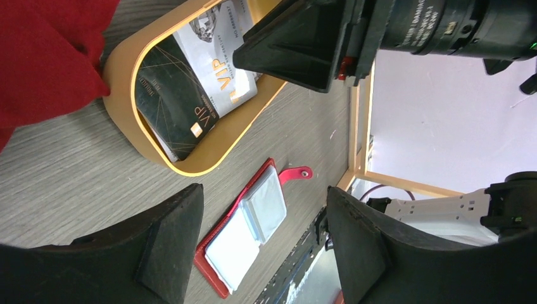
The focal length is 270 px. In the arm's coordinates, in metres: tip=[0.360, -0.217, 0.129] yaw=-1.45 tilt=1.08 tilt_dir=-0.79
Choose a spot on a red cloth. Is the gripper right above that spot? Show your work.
Red cloth: pixel (50, 36)
Where the gripper would land: (160, 157)
Error right in the image ≈ -0.054 m
Error up in the image ≈ 0.076 m
Image right, in the arm's axes = (cos(yaw), sin(yaw)) = (cos(-1.45), sin(-1.45)) = (0.121, -0.993)
Image up, in the arm's axes = (-sin(yaw), cos(yaw)) = (0.993, 0.121)
Move = error right × image right + error up × image up = -0.054 × (0.121, -0.993) + 0.076 × (0.993, 0.121) = (0.069, 0.063) m
Target = tip + move = (0.360, -0.217) + (0.069, 0.063) = (0.429, -0.154) m
Distance to move = √(0.069² + 0.063²) = 0.093 m
Lined up (within 0.02 m)? 0.093 ≥ 0.02, so no
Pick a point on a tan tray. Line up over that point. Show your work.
Tan tray: pixel (206, 158)
Where the gripper would land: (160, 157)
Error right in the image ≈ 0.032 m
Error up in the image ≈ -0.007 m
Image right, in the arm's axes = (cos(yaw), sin(yaw)) = (cos(-1.45), sin(-1.45)) = (0.121, -0.993)
Image up, in the arm's axes = (-sin(yaw), cos(yaw)) = (0.993, 0.121)
Move = error right × image right + error up × image up = 0.032 × (0.121, -0.993) + (-0.007) × (0.993, 0.121) = (-0.003, -0.033) m
Target = tip + move = (0.360, -0.217) + (-0.003, -0.033) = (0.357, -0.250) m
Distance to move = √((-0.003)² + (-0.033)²) = 0.033 m
Lined up before moving (within 0.02 m)? 0.033 ≥ 0.02, so no
